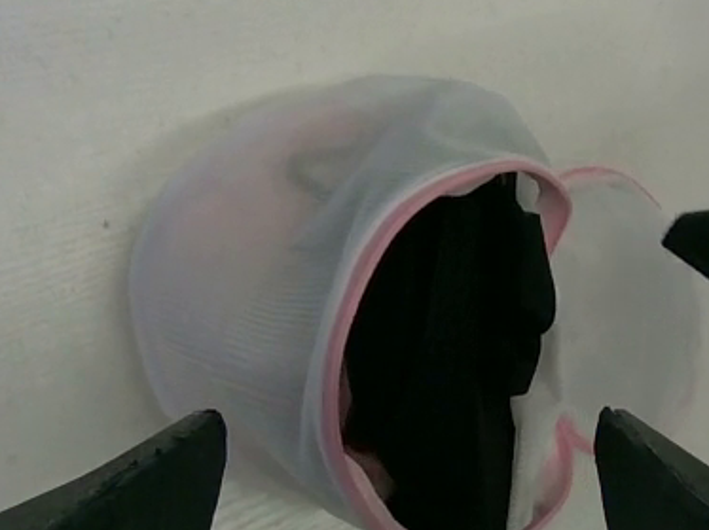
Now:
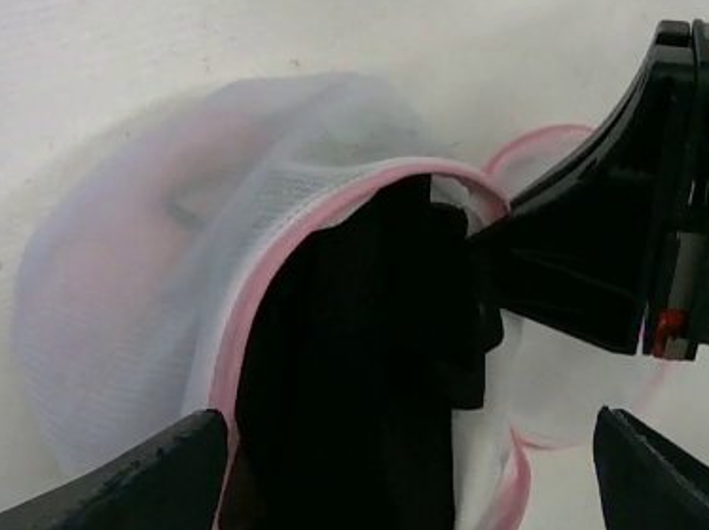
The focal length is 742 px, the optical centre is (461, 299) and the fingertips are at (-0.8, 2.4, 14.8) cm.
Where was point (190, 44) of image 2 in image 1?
[289, 46]
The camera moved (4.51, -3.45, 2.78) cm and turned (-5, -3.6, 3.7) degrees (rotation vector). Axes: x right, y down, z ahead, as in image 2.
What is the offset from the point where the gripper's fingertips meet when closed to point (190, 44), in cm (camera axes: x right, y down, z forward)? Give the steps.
In image 1: (289, 46)
Lens distortion: small
Corrected for the turn = (289, 46) rotated by (5, 3.6, -3.7) degrees = (314, -14)
Disparity in x = 314 - 190 = 124 px
Pixels from centre = 314 - 461 = -147 px
Depth = (focal length * move right - pixels from centre * move ahead) / disparity = (742 * 4.51 - (-147) * 2.78) / 124 = (3346.42 - (-408.66)) / 124 = 3755.08 / 124 = 30.3 cm
Right of the camera ~ -11.2 cm
Down from the camera ~ -10.5 cm
From the fingertips = (right, down, depth) - fingertips = (-11.2, -10.5, 30.3) - (-0.8, 2.4, 14.8) = (-10.4, -12.9, 15.5) cm
Between the fingers? no
